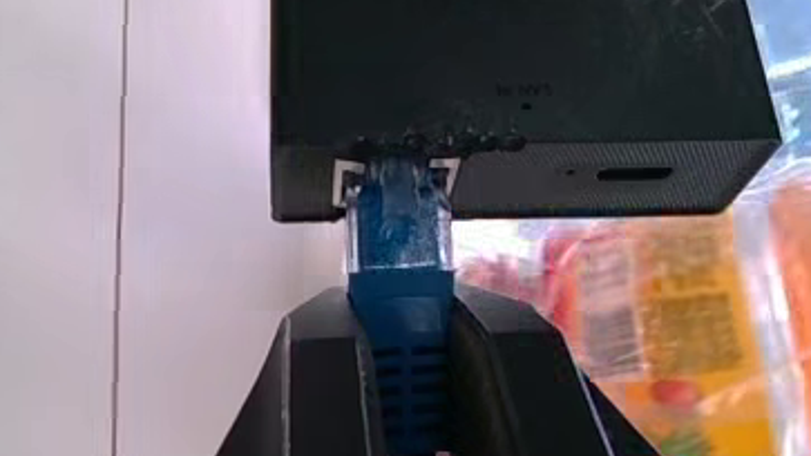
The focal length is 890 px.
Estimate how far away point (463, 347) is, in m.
0.084
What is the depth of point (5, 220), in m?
0.201
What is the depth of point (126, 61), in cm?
26.7
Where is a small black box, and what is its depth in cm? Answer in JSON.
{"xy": [519, 12], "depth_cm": 9.5}
